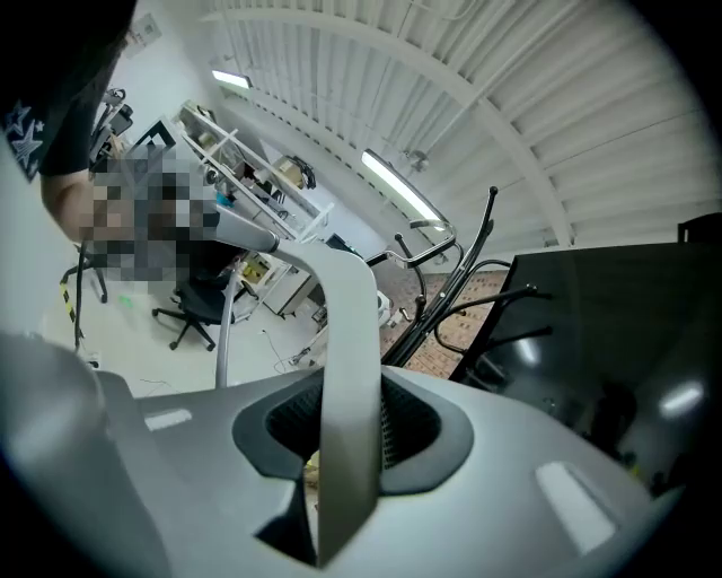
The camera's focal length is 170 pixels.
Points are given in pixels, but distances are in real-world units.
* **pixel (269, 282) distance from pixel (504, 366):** 2.16m.
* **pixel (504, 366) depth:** 0.26m.
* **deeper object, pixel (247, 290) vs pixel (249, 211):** Pixel (249, 211).
